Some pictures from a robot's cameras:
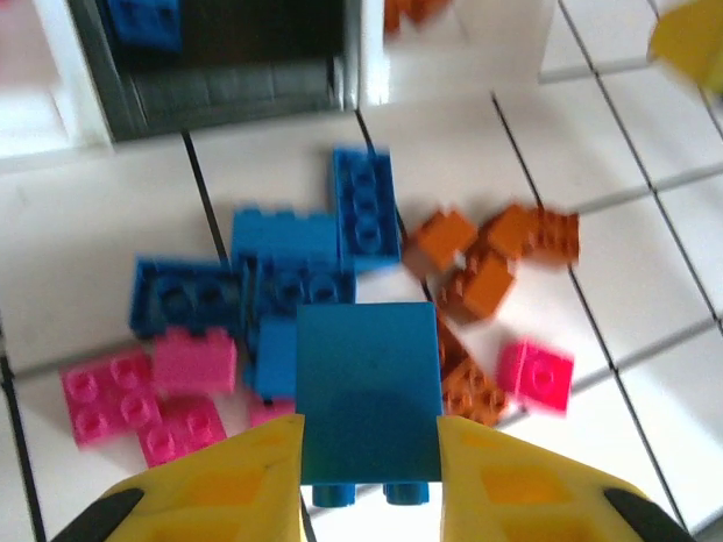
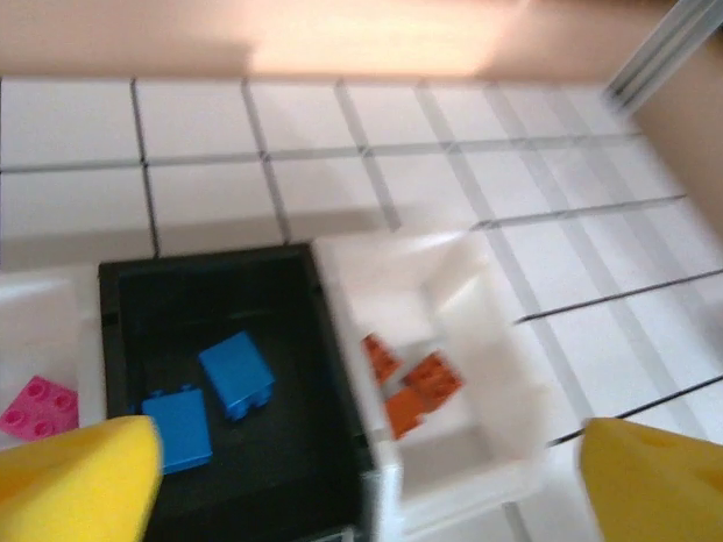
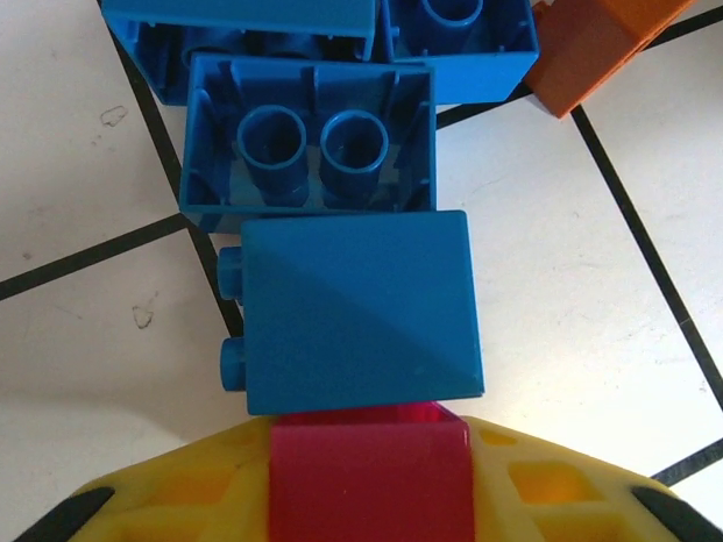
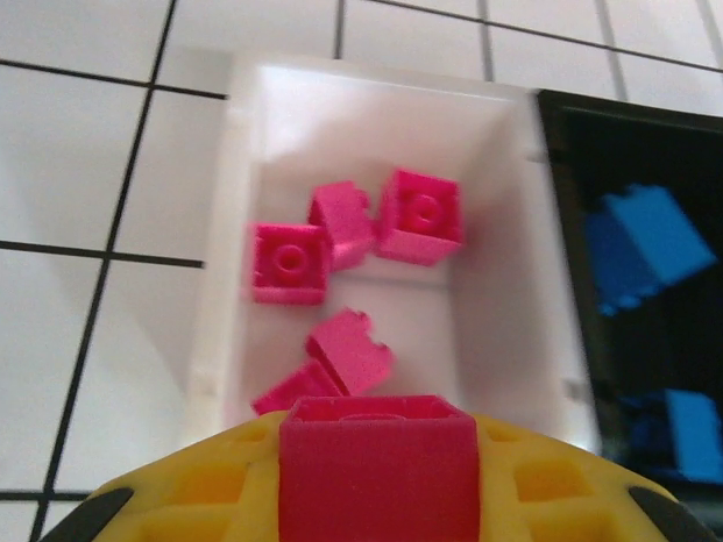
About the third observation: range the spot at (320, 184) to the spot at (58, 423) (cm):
7.7
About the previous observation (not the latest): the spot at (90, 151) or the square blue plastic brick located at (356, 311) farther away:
spot at (90, 151)
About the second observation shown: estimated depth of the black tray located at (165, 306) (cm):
28.2
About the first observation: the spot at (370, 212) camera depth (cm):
24.0
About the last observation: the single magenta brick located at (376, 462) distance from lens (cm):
5.9
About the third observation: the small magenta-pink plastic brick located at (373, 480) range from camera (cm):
7.0
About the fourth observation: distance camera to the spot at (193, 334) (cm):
20.4
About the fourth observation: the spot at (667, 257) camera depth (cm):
18.8
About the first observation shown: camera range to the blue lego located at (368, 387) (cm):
9.1
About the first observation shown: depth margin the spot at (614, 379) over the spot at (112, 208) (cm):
5.1
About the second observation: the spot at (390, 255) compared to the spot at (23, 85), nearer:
spot at (390, 255)
